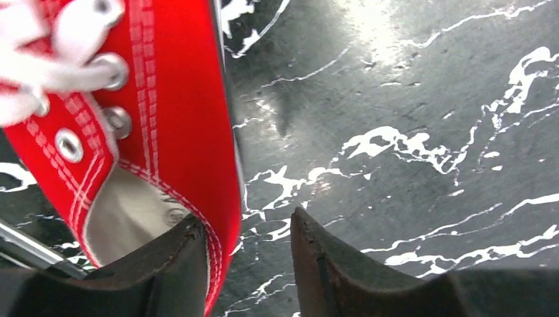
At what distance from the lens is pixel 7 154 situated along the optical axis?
16.0cm

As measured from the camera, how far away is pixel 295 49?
0.142 m

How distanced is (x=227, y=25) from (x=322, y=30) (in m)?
0.038

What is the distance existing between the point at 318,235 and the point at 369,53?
8.3 centimetres

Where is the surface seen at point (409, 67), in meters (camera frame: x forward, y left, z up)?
(0.151, -0.056, 0.039)

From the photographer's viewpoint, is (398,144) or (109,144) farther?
(398,144)

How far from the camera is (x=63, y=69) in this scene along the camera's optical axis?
0.367 feet

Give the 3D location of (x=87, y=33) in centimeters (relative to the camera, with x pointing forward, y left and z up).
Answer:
(10.9, 6.5, 4.2)

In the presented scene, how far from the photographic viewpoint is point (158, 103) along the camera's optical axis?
0.393ft

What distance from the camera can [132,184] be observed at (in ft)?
0.438

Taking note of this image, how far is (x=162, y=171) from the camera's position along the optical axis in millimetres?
130

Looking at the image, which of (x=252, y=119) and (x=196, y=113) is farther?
(x=252, y=119)

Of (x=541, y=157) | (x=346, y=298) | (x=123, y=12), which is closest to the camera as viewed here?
(x=346, y=298)

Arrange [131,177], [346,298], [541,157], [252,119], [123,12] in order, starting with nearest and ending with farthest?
[346,298] → [123,12] → [131,177] → [252,119] → [541,157]

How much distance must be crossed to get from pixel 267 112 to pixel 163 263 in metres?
0.095

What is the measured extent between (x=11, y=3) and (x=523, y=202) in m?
0.269

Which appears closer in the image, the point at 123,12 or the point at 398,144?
the point at 123,12

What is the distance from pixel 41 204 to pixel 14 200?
1.5 centimetres

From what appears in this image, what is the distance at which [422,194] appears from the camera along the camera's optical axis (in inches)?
7.82

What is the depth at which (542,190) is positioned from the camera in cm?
20.4

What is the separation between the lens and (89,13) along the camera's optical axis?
0.108m

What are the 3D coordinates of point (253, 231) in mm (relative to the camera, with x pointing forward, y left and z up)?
(207, 16, -45)

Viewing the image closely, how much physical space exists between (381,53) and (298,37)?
3.6cm
